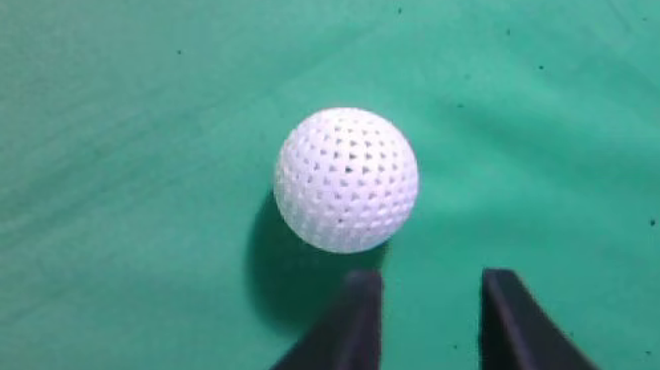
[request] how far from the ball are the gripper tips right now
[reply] about 0.056 meters
